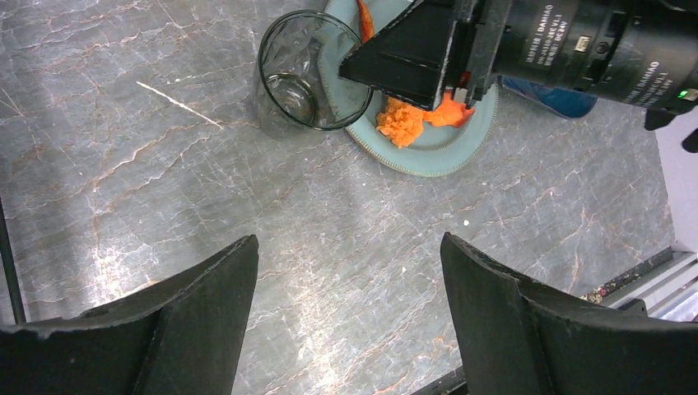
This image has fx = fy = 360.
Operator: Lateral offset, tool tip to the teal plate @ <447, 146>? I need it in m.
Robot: 0.10 right
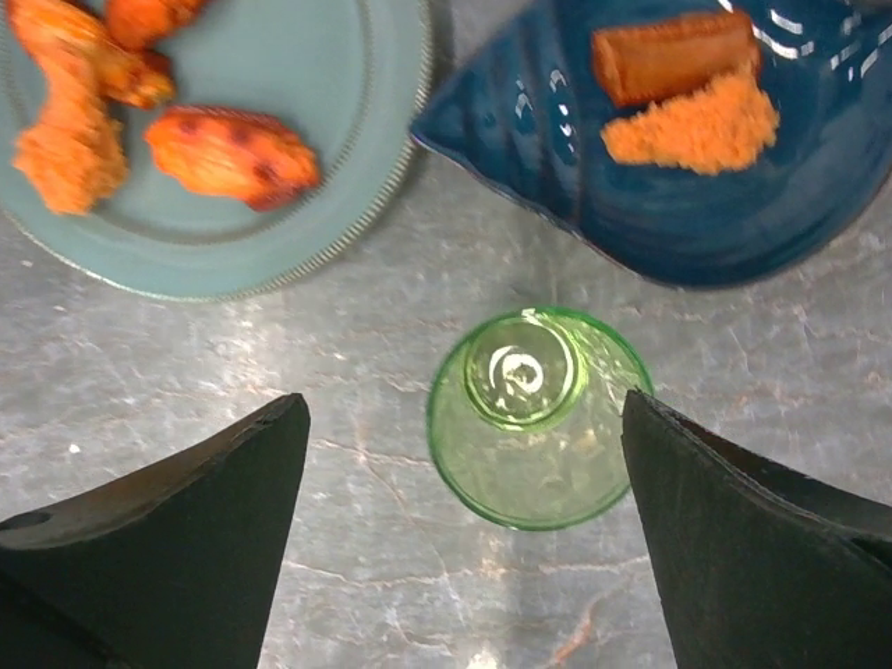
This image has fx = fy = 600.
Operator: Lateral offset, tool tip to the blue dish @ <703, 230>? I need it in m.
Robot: 0.11 right
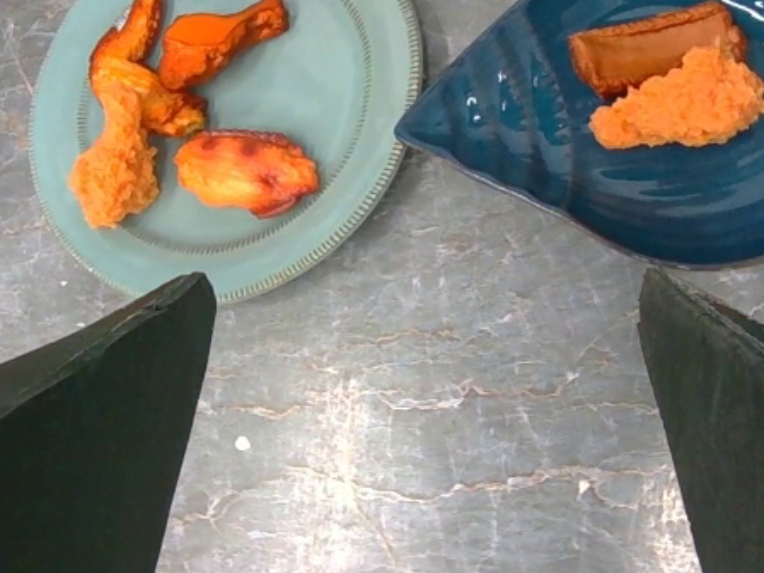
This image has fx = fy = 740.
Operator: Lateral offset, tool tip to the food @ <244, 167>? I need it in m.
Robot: 0.09 left
